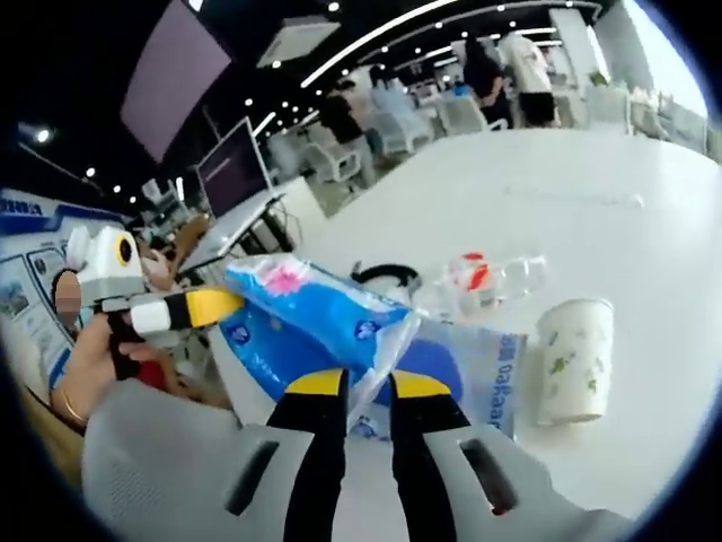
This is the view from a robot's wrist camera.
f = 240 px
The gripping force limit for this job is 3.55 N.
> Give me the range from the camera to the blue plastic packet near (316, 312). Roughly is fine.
The z-distance from the camera to the blue plastic packet near (316, 312) is 14 centimetres.
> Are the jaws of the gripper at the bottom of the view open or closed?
Slightly open
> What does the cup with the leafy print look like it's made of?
It looks like it is made of paper.
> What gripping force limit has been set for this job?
3.55 N
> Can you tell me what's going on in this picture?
Grippers with yellow tips reach toward shiny blue packaging on a white table, with a clear bottle and a cup nearby and people in a bright office-like room behind.
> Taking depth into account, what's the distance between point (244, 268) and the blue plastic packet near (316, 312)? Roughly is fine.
Going straight from point (244, 268) to the blue plastic packet near (316, 312) covers 7 centimetres.
